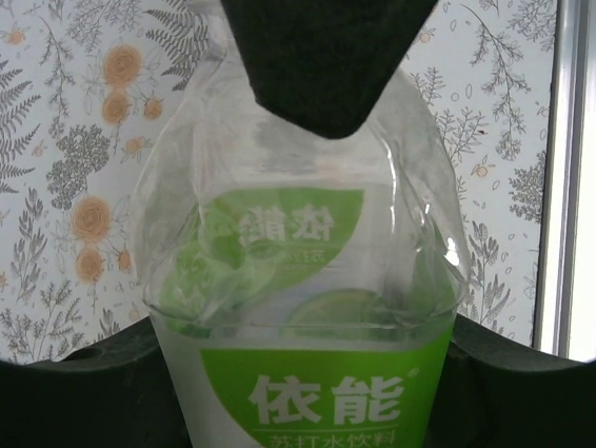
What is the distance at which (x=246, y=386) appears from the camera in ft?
0.212

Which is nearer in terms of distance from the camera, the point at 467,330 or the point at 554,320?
the point at 467,330

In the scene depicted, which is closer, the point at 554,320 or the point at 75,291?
the point at 554,320

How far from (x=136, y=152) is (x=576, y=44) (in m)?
0.372

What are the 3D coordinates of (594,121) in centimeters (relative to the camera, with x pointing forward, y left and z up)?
(29.6, -21.8, 7.5)

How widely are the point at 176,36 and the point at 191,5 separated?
31mm

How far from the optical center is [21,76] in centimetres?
41.6

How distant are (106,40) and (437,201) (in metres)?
0.342

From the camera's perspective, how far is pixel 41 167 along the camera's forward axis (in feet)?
1.315

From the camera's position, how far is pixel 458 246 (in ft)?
1.011

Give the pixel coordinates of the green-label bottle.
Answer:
[322,394]

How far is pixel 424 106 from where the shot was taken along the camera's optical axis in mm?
323

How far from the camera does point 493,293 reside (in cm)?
30.0

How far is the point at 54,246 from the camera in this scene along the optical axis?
1.277ft

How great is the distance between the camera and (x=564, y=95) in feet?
0.989

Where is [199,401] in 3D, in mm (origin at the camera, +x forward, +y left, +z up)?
(66, 16, -28)
